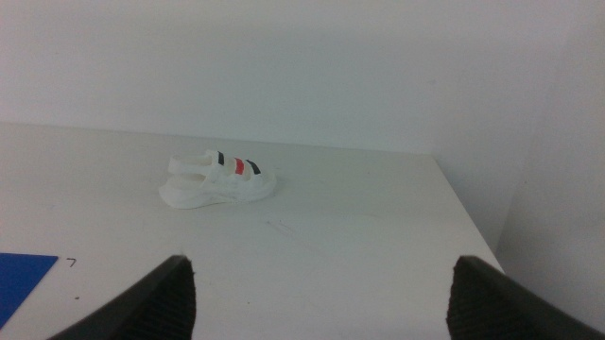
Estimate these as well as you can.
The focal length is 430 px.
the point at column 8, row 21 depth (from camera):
22 inches
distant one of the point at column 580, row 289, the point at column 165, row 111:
The point at column 165, row 111
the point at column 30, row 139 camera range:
23 inches
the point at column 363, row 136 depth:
26 inches
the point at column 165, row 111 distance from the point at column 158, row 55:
3 inches
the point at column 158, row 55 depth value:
23 inches
